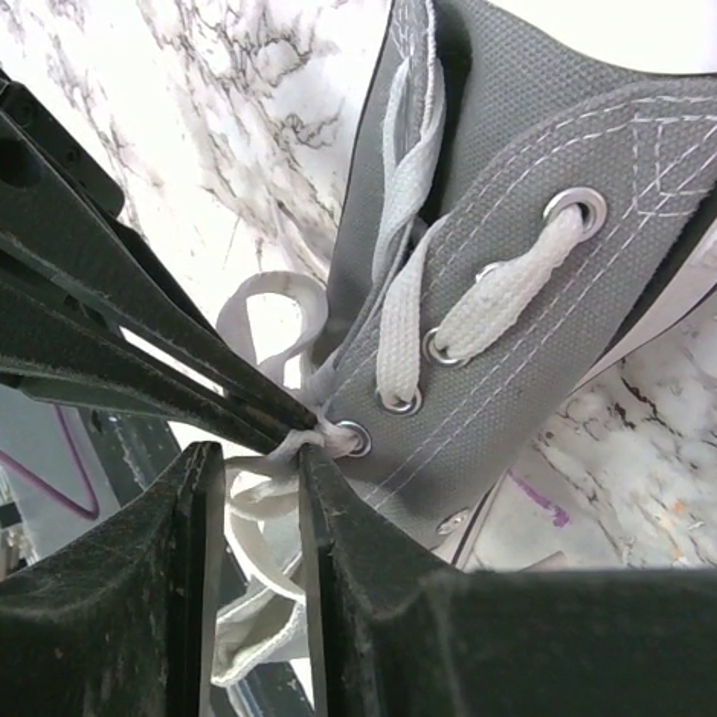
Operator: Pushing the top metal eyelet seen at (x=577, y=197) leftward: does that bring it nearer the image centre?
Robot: Yes
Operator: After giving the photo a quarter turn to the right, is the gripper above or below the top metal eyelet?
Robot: Above
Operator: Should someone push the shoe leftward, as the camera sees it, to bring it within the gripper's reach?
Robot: Yes
